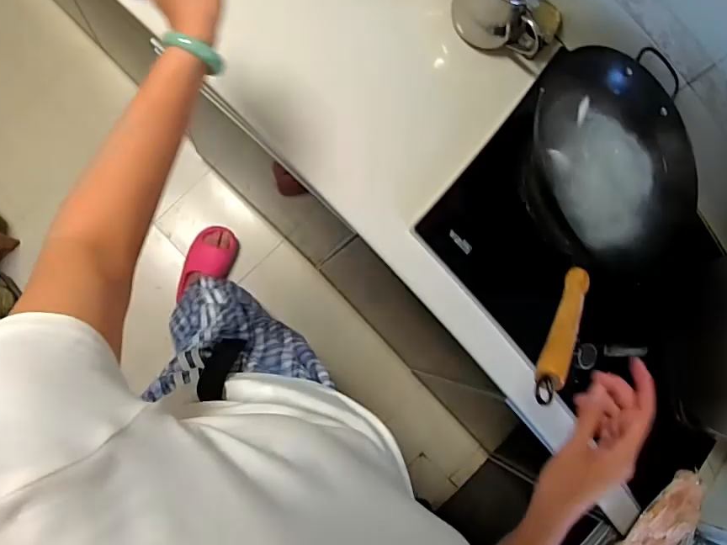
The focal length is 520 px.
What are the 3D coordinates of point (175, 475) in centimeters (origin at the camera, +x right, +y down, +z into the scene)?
(-7.3, 8.9, 20.0)

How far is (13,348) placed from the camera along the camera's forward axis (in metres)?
0.20

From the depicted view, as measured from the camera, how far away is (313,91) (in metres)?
0.74

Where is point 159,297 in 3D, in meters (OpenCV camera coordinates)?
(-0.562, 0.078, 1.367)

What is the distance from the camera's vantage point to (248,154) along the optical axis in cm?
140.3

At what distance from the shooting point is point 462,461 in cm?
156.8

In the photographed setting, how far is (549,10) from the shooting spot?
2.546ft

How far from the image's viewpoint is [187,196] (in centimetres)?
143.6

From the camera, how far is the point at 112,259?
35.9 cm

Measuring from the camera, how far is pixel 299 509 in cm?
24.1

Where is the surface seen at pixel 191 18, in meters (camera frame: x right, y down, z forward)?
(-0.146, -0.228, 0.406)

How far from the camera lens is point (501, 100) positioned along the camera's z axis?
0.81 meters
